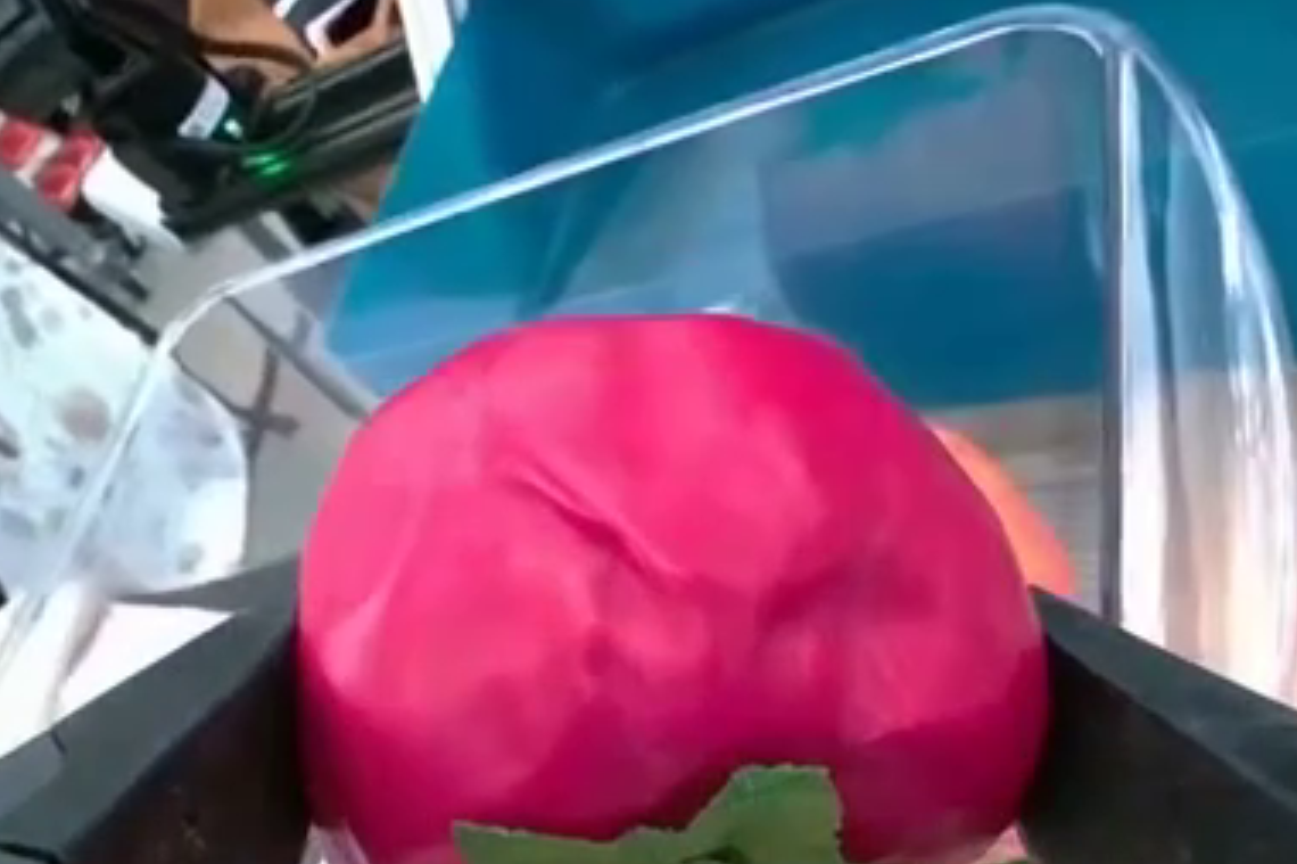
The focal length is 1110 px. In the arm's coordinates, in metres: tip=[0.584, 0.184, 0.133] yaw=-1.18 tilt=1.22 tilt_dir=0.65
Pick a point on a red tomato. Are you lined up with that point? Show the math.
Red tomato: pixel (670, 640)
Spot straight below the gripper: (660, 641)
Gap right in the image ≈ 0.012 m
Gap up in the image ≈ -0.017 m
Image right, in the arm's axes = (cos(yaw), sin(yaw)) = (cos(-1.18), sin(-1.18)) = (0.381, -0.925)
Image up, in the arm's axes = (-sin(yaw), cos(yaw)) = (0.925, 0.381)
Move = gap right · image right + gap up · image up = 0.012 · (0.381, -0.925) + (-0.017) · (0.925, 0.381) = (-0.011, -0.018) m
Target = tip + move = (0.584, 0.184) + (-0.011, -0.018) = (0.573, 0.166) m
Distance to move = √((-0.011)² + (-0.018)²) = 0.021 m
Lined up (within 0.02 m)? 0.021 ≥ 0.02, so no
